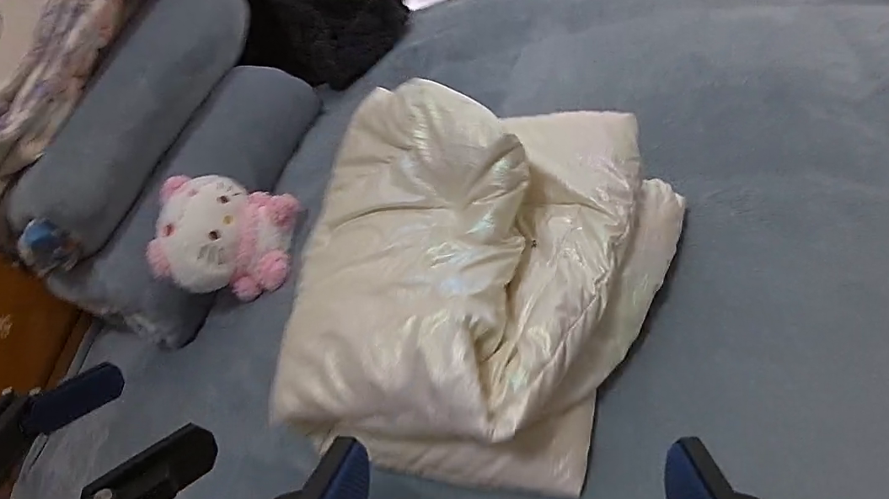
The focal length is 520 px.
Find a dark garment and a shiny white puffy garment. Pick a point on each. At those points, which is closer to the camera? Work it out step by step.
Dark garment: at (320, 38), depth ≈ 97.7 cm
Shiny white puffy garment: at (484, 266), depth ≈ 32.6 cm
Comparison: 32.6 < 97.7
Closer: shiny white puffy garment
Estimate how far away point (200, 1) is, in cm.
68.0
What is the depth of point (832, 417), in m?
0.297
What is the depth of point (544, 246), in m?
0.350
